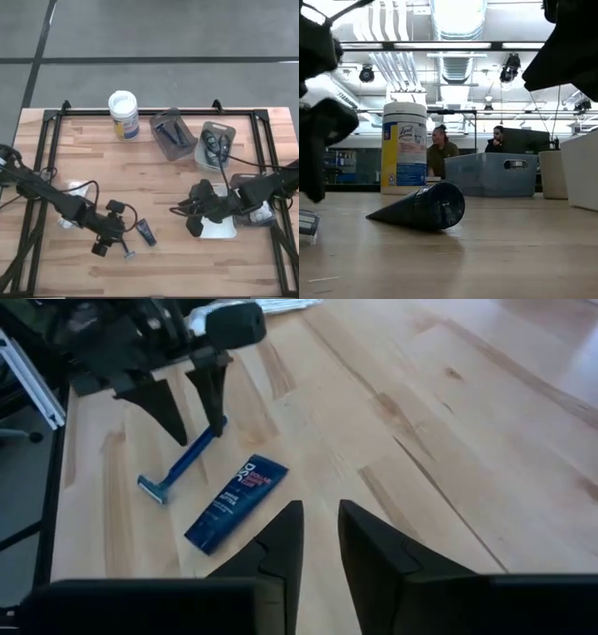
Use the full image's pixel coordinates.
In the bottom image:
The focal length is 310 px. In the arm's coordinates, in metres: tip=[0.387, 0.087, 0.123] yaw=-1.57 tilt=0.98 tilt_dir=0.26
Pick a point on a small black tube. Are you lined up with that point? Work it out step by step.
Small black tube: at (235, 504)
Going straight down, the gripper lands at: (378, 586)
Gap right in the image ≈ -0.107 m
Gap up in the image ≈ 0.068 m
Image right, in the arm's axes = (cos(yaw), sin(yaw)) = (cos(-1.57), sin(-1.57)) = (0.001, -1.000)
Image up, in the arm's axes = (-sin(yaw), cos(yaw)) = (1.000, 0.001)
Move = gap right * image right + gap up * image up = -0.107 * (0.001, -1.000) + 0.068 * (1.000, 0.001) = (0.068, 0.107) m
New position = tip + move = (0.387, 0.087) + (0.068, 0.107) = (0.455, 0.194) m
Length of the move = sqrt(0.068^2 + 0.107^2) = 0.127 m
Lined up (within 0.02 m)? 0.127 >= 0.02, so no
